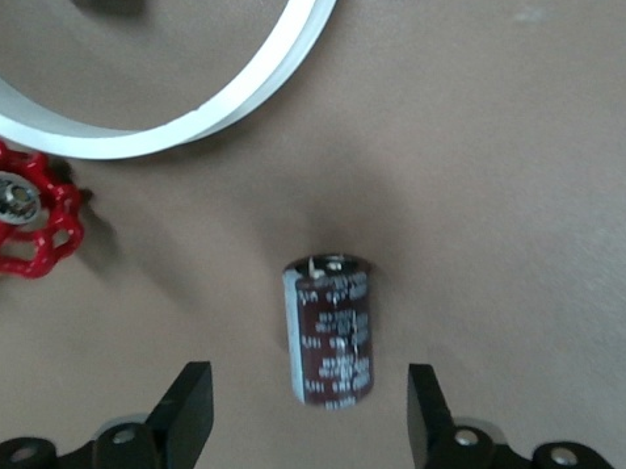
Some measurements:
[request] The point at [429, 334] is how far from the camera? Use m. Roughly is fine.
[reply] 0.19 m
[request] Let me know the depth of the point at [238, 342]. Use m. Roughly is fine.
[reply] 0.21 m
[request] The point at [22, 273] is how far from the camera? Use m. Roughly is fine.
[reply] 0.17 m
[request] What's the camera's distance to the point at [303, 306]? Use m. Roughly is fine.
[reply] 0.17 m
[request] Please report the distance between the lens and the point at [5, 29]. Use m. Roughly is fine.
[reply] 0.19 m
[request] what depth is the point at [187, 62] at
Use m. Roughly is fine.
[reply] 0.18 m
[request] Camera distance of the point at [12, 248]? Use m. Roughly is fine.
[reply] 0.18 m
[request] Distance between the point at [238, 342] and the point at [5, 29] please
Use m. Roughly is fine.
[reply] 0.14 m
